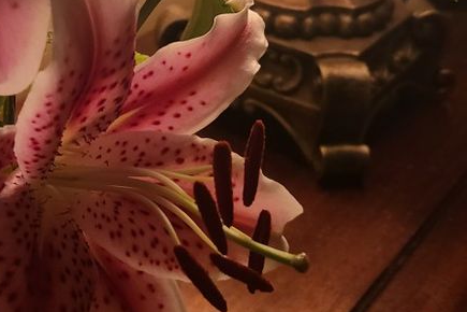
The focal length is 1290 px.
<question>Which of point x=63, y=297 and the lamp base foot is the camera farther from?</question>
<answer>the lamp base foot</answer>
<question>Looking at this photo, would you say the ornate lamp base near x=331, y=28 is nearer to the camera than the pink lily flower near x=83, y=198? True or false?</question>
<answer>false</answer>
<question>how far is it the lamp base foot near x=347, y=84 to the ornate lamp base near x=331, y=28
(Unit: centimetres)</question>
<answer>about 4.7 cm</answer>
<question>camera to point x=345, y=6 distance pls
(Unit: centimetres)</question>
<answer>about 83.6 cm</answer>
